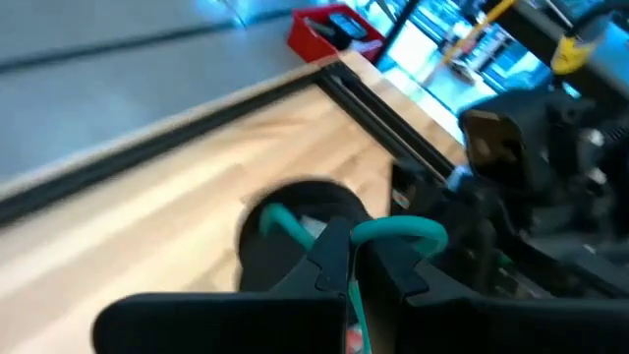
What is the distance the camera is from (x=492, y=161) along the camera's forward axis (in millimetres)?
177

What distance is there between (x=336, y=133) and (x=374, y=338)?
0.46 m

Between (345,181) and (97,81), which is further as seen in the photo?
(97,81)

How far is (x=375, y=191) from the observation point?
47.9cm

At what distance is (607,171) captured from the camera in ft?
0.53

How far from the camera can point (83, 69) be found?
1352 mm

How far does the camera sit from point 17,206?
27.8 cm

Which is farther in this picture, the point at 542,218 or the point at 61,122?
the point at 61,122

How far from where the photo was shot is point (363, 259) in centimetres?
8.7

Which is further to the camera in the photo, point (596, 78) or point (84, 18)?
point (84, 18)

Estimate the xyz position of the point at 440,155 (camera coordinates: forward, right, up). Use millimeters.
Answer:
(556, 216, 43)

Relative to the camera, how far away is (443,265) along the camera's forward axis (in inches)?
6.52

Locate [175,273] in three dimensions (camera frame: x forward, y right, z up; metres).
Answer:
(0.309, -0.139, -0.091)

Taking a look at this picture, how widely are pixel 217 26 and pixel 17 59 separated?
3.237 ft

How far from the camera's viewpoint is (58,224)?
29.4 cm

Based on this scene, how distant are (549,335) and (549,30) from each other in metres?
0.84

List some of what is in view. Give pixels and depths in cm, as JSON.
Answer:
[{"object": "bend", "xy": [378, 229], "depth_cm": 8.8}]

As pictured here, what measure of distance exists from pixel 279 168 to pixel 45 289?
0.875ft
